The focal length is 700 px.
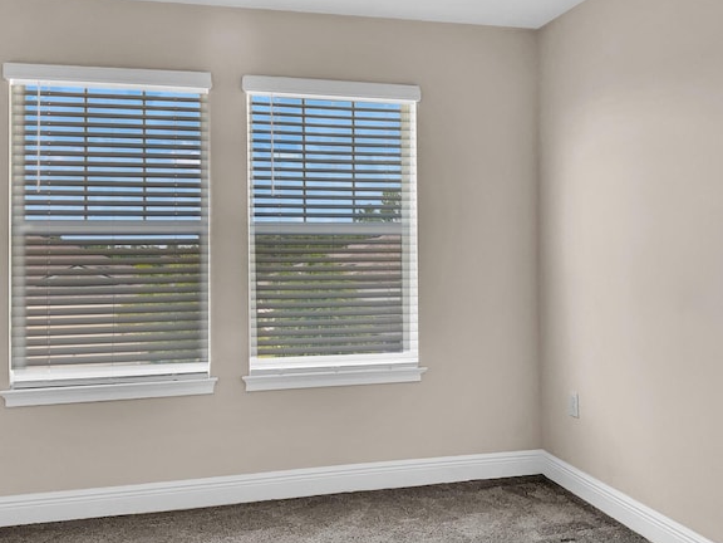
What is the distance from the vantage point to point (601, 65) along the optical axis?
331cm

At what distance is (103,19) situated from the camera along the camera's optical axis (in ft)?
11.0

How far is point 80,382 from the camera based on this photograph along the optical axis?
10.9 ft

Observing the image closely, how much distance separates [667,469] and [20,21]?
345cm

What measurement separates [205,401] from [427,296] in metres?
1.27

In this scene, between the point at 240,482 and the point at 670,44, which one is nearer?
the point at 670,44

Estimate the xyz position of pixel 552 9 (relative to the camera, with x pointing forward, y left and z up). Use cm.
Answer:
(357, -97, 133)

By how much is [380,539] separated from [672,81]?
226 centimetres

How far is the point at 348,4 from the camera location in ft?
11.4

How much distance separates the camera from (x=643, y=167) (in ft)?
9.88

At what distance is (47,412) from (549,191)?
2751 mm

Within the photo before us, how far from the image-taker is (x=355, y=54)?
3.66m

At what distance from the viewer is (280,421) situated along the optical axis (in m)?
3.57

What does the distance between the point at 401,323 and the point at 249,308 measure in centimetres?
82

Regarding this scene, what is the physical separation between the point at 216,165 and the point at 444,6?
1388mm

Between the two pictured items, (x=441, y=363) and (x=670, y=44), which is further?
(x=441, y=363)

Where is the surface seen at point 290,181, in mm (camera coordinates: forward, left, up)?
(3592, 360, 456)

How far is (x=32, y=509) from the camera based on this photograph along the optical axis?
129 inches

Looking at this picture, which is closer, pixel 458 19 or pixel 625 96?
pixel 625 96

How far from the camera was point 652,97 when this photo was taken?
2956mm

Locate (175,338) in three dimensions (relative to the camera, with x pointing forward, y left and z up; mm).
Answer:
(3463, 913, -329)
